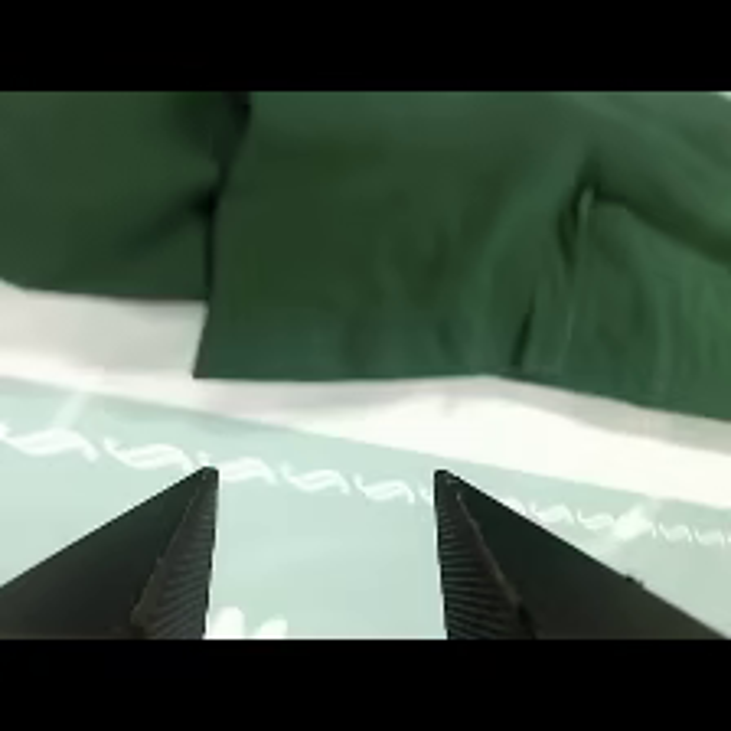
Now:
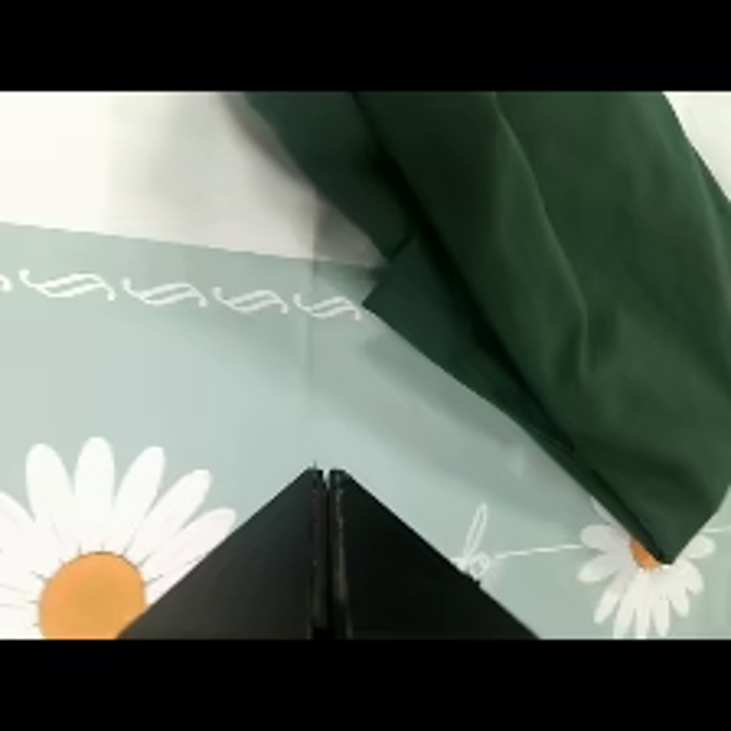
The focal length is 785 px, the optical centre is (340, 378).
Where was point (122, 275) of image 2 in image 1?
[284, 465]
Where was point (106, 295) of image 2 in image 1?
[267, 482]
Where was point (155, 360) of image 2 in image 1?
[295, 543]
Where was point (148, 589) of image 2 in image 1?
out of view
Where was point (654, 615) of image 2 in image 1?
out of view
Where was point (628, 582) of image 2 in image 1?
out of view
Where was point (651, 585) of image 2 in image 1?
out of view
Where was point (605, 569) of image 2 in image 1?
out of view
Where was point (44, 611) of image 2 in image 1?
out of view
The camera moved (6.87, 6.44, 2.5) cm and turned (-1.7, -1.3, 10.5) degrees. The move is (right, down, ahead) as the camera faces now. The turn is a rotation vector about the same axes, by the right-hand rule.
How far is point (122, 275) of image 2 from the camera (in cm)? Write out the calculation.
Match in image 1: (284, 465)
Lens distortion: small
Without the rotation = (284, 465) rotated by (1.7, 1.3, -10.5) degrees = (317, 449)
Parallax in x = 317 − 122 = 195 px
Pixels from centre = 317 − 340 = -23 px
Depth = (focal length × move right − pixels from centre × move ahead) ÷ parallax = (785 × 6.87 − (-23) × 2.5) ÷ 195 = (5392.95 − (-57.5)) ÷ 195 = 5450.45 ÷ 195 = 28.0 cm
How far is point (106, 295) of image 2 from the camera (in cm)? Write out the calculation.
Match in image 1: (267, 482)
Lens distortion: small
Without the rotation = (267, 482) rotated by (1.7, 1.3, -10.5) degrees = (303, 468)
Parallax in x = 303 − 106 = 197 px
Pixels from centre = 303 − 340 = -37 px
Depth = (focal length × move right − pixels from centre × move ahead) ÷ parallax = (785 × 6.87 − (-37) × 2.5) ÷ 197 = (5392.95 − (-92.5)) ÷ 197 = 5485.45 ÷ 197 = 27.8 cm
